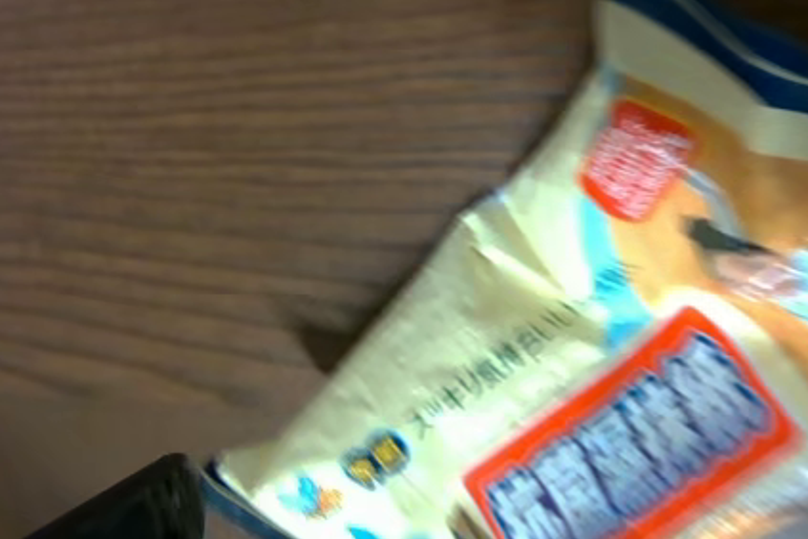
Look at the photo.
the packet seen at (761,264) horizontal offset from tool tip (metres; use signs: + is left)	-0.056
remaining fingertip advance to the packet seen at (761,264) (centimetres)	4.8
